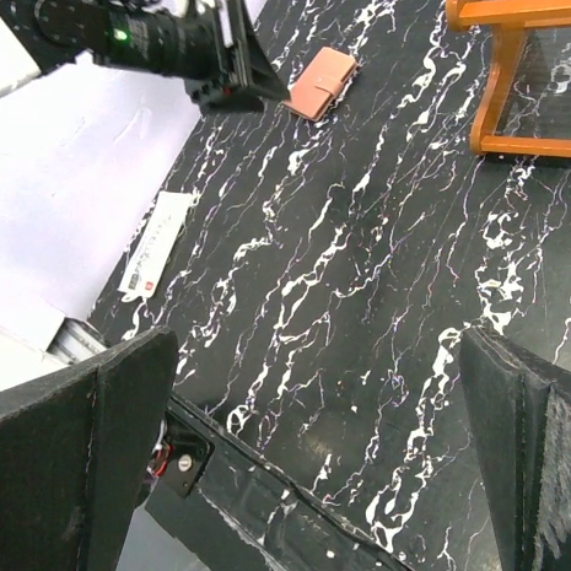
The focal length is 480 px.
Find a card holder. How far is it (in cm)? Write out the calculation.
Pixel: (327, 74)
Endpoints: (298, 115), (342, 53)
Size in the image = sqrt((342 - 298)^2 + (115 - 53)^2) = 76 px
Real size: about 10.9 cm
Depth = focal length * real size / size in the image = 480 * 10.9 / 76 = 68.8 cm
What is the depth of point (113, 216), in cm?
79.4
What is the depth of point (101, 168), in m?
0.755
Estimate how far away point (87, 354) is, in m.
0.752
